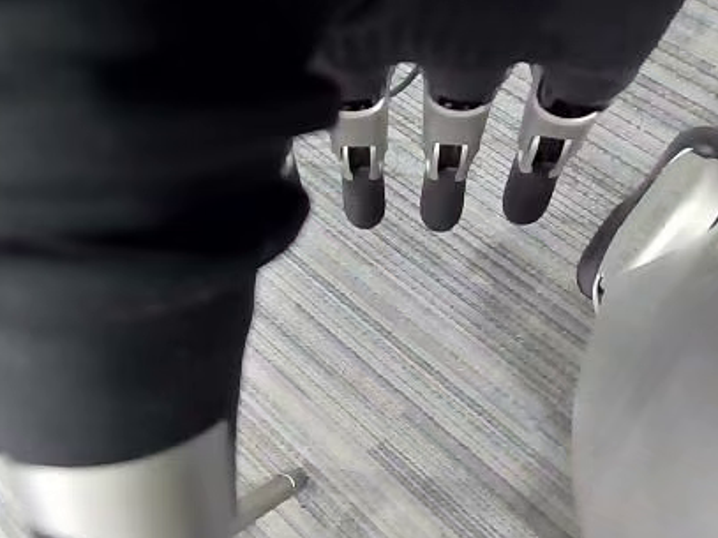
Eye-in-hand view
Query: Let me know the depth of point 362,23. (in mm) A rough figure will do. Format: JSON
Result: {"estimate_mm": 71}
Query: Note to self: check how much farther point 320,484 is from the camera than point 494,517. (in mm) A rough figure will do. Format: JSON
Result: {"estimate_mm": 98}
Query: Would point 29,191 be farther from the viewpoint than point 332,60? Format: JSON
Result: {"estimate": false}
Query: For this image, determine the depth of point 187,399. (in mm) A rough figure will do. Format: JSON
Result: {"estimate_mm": 65}
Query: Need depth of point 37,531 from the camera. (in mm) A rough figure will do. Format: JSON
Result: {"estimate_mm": 67}
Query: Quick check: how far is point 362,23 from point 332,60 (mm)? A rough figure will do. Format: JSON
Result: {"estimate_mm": 7}
